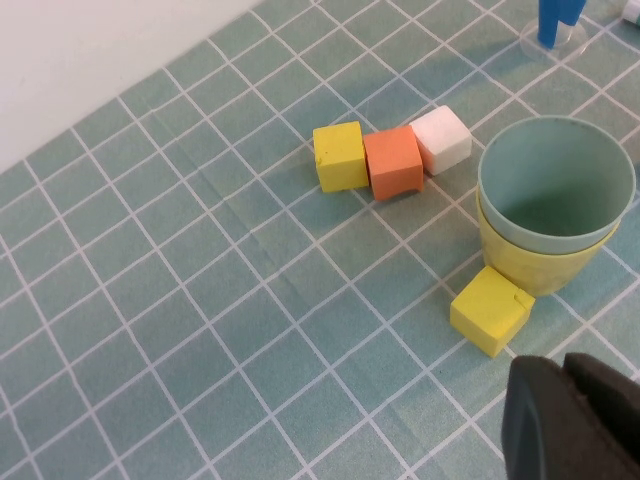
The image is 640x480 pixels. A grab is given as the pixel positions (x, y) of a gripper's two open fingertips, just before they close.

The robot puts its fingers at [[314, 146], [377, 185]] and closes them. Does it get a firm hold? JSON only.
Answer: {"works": false, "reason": "finger_hits_object"}

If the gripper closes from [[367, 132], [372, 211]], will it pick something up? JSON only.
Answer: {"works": true}

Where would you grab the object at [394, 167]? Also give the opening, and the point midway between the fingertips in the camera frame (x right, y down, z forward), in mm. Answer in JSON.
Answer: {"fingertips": [[366, 133], [373, 210]], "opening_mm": 74, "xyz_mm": [38, -59, 471]}

